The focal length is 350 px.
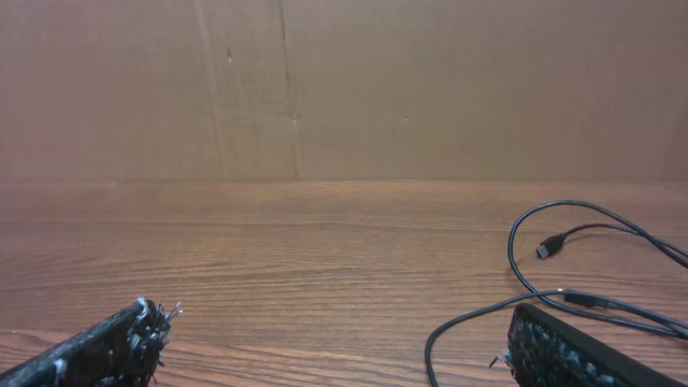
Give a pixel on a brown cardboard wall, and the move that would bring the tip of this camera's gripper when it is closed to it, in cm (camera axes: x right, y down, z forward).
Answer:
(344, 87), offset (0.6, -20.9, 48.7)

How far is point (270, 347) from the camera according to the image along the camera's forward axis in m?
0.314

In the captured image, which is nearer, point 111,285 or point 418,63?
point 111,285

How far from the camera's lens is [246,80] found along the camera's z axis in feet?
1.961

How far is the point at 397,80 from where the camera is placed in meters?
0.566

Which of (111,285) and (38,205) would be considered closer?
(111,285)

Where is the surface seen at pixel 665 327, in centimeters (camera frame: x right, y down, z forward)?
(28.9, 12.1, 30.8)

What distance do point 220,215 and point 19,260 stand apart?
263mm

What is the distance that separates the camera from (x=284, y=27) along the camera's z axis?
55.5cm

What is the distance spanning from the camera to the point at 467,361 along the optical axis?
289 millimetres

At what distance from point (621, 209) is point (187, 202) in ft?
2.223

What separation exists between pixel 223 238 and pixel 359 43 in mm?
362

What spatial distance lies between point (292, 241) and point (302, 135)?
0.228 metres

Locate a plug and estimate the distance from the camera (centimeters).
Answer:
(550, 249), 40.7 centimeters

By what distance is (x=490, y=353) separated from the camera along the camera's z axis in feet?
0.967

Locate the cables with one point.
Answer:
(569, 296)

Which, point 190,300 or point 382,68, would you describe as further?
point 382,68

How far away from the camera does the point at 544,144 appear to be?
0.577 m

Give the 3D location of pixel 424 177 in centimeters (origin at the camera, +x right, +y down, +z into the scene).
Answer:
(15.0, -2.5, 62.9)

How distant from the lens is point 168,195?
2.076 feet
